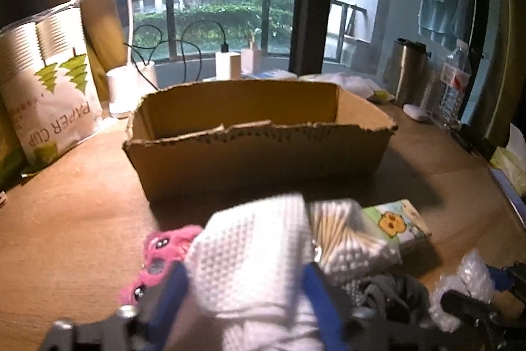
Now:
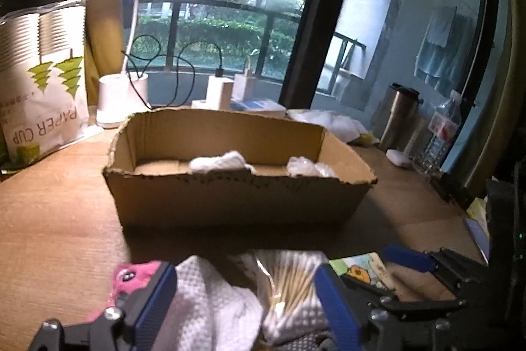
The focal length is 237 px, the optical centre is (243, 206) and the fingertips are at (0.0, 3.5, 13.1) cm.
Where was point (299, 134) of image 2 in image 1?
[313, 95]
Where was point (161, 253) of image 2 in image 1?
[191, 220]
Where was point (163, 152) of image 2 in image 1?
[180, 126]
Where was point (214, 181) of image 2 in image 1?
[235, 138]
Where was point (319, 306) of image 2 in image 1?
[355, 249]
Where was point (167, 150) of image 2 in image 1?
[184, 124]
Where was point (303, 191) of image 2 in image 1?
[325, 141]
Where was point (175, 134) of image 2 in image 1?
[190, 107]
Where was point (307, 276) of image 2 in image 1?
[339, 222]
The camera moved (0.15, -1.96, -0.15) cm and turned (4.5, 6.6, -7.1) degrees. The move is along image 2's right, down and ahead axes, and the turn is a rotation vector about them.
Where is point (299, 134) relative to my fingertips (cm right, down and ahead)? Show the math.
Same point in image 1: (313, 95)
Lens distortion: too large to triangulate
Depth by eye ≈ 30.6 cm
Right of the camera ≈ 7.6 cm
Down from the camera ≈ -9.8 cm
Offset = (right, down, depth) - fingertips = (7.6, -9.8, 30.6) - (0.0, 3.5, 13.1) = (7.6, -13.3, 17.5) cm
Between the fingers? no
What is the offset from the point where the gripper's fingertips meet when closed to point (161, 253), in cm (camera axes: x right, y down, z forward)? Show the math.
Same point in image 1: (191, 220)
Lens distortion: too large to triangulate
Depth by eye ≈ 19.1 cm
Right of the camera ≈ -7.0 cm
Down from the camera ≈ 4.0 cm
Offset = (right, down, depth) - fingertips = (-7.0, 4.0, 19.1) - (0.0, 3.5, 13.1) = (-7.0, 0.5, 6.0) cm
Between the fingers? no
